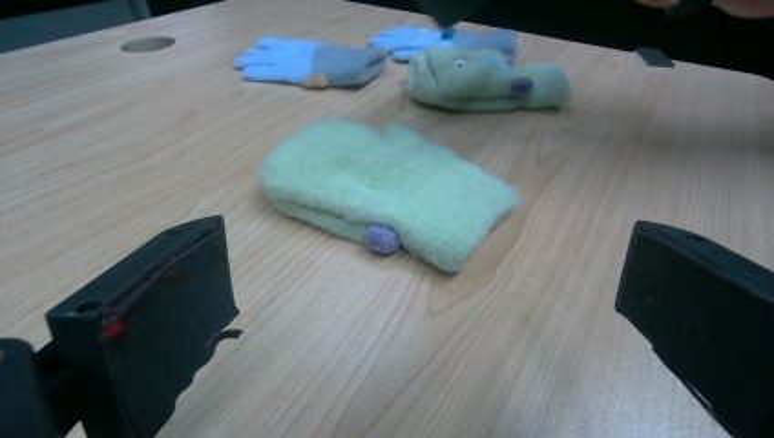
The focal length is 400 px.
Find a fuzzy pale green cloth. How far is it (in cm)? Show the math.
Pixel: (351, 177)
Opposite edges: (277, 150), (497, 223)
Span in pixels = √((497 − 277)² + (223 − 150)²) = 232 px
Physical span ≈ 10.8 cm
Depth = focal length × physical span ÷ span in pixels = 400 × 10.8 ÷ 232 = 18.6 cm
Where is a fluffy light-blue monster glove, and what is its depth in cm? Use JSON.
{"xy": [307, 62], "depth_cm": 32.3}
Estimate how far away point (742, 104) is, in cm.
29.6
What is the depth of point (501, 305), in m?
0.15
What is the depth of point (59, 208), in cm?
19.6
